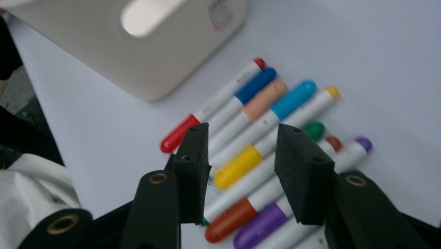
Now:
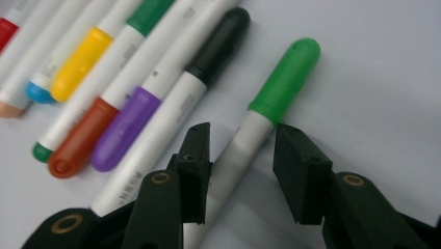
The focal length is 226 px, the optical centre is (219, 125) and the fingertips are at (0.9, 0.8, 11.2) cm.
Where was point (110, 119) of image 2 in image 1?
[251, 217]
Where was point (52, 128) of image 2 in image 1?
[212, 207]
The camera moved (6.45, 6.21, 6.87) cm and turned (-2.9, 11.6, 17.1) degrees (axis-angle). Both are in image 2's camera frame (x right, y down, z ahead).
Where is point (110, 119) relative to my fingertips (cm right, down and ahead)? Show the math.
In image 1: (251, 217)
Lens distortion: small
Corrected for the turn = (251, 217) rotated by (2.9, -11.6, -17.1) degrees = (229, 196)
Parallax in x = 229 - 110 = 119 px
Pixels from centre = 229 - 219 = 10 px
Depth = (focal length * move right - pixels from centre * move ahead) / parallax = (226 * 6.45 - 10 * 6.87) / 119 = (1457.7 - 68.7) / 119 = 1389 / 119 = 11.7 cm
Right of the camera = (x - centre x) * depth / focal length = (110 - 219) * 11.7 / 226 = -5.6 cm
Down from the camera = (y - centre y) * depth / focal length = (119 - 125) * 11.7 / 226 = -0.3 cm
Offset = (right, down, depth) - fingertips = (-5.6, -0.3, 11.7) - (0.9, 0.8, 11.2) = (-6.5, -1.1, 0.5) cm
Between the fingers? no
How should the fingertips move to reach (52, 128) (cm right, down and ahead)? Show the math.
In image 1: (212, 207)
Lens distortion: small
Corrected for the turn = (212, 207) rotated by (2.9, -11.6, -17.1) degrees = (190, 201)
Parallax in x = 190 - 52 = 138 px
Pixels from centre = 190 - 219 = -29 px
Depth = (focal length * move right - pixels from centre * move ahead) / parallax = (226 * 6.45 - (-29) * 6.87) / 138 = (1457.7 - (-199.23)) / 138 = 1656.93 / 138 = 12.0 cm
Right of the camera = (x - centre x) * depth / focal length = (52 - 219) * 12.0 / 226 = -8.9 cm
Down from the camera = (y - centre y) * depth / focal length = (128 - 125) * 12.0 / 226 = 0.2 cm
Offset = (right, down, depth) - fingertips = (-8.9, 0.2, 12.0) - (0.9, 0.8, 11.2) = (-9.8, -0.6, 0.8) cm
Between the fingers? no
